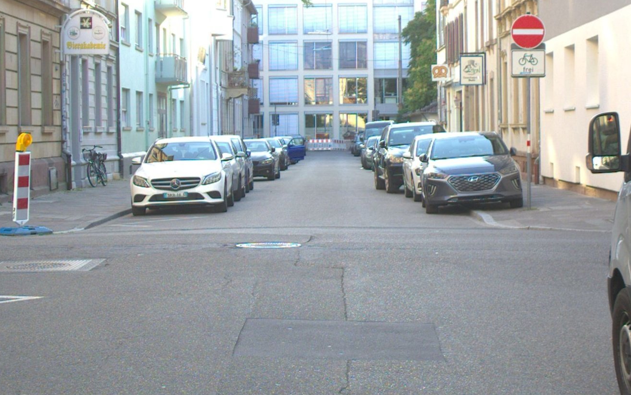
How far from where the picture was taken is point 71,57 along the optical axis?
40228mm

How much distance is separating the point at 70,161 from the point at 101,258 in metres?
21.4

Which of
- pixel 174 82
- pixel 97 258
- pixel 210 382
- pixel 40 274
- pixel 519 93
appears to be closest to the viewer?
pixel 210 382

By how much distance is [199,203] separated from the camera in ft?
101

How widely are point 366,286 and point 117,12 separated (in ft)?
112

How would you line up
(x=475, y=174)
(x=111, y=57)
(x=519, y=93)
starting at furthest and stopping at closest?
(x=519, y=93), (x=111, y=57), (x=475, y=174)

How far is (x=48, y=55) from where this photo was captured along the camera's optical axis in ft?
122

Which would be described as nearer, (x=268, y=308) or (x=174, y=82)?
(x=268, y=308)

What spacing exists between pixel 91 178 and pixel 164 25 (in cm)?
1953

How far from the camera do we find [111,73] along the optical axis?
4753 centimetres

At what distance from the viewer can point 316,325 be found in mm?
12340

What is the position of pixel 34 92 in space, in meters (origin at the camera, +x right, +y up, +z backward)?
(-6.07, 2.25, -35.48)

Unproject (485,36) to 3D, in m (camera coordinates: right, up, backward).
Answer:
(6.31, 5.91, -61.30)

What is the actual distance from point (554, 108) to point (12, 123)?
15.2 meters

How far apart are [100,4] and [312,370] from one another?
35.8 meters

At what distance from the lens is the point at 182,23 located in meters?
66.6

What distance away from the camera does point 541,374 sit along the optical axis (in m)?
10.4

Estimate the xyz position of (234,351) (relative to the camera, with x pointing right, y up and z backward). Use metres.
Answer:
(-0.54, -1.02, -11.02)

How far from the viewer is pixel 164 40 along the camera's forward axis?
6161cm

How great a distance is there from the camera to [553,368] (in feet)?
34.7

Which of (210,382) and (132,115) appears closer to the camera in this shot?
(210,382)

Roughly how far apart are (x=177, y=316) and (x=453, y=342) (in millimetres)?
2386
